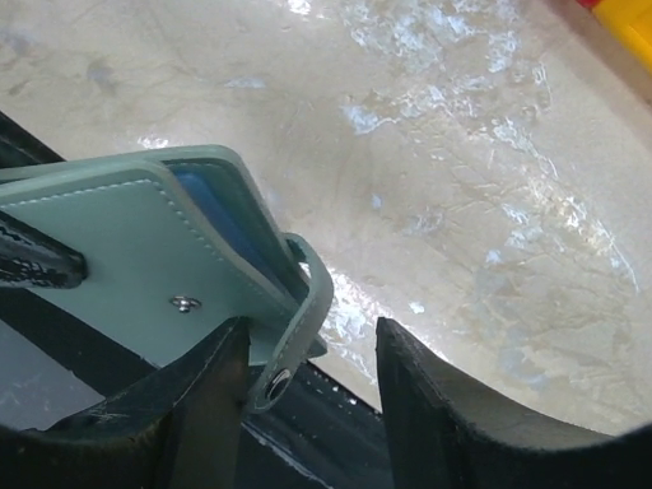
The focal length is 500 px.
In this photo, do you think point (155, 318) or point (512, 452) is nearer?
point (512, 452)

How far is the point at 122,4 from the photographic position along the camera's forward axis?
297 mm

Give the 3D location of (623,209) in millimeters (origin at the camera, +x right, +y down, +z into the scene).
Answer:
(165, -19, 281)

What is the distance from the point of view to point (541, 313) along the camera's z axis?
0.298 m

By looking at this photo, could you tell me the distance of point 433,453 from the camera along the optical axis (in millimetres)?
81

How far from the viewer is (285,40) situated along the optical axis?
0.288m

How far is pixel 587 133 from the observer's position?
27.6cm

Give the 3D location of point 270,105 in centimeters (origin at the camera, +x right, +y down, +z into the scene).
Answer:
(-3.2, -8.1, 29.6)

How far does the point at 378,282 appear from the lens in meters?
0.307

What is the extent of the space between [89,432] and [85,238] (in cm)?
6.1

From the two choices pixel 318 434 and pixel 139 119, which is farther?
pixel 318 434

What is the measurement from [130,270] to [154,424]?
0.205 ft

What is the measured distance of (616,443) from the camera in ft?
0.124

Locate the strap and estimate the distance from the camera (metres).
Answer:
(320, 297), 0.139 metres

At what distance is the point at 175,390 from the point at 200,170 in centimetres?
4.6

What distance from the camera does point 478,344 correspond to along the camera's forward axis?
30.7 centimetres

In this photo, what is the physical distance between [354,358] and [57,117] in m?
0.243

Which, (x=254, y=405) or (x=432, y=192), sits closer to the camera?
(x=254, y=405)
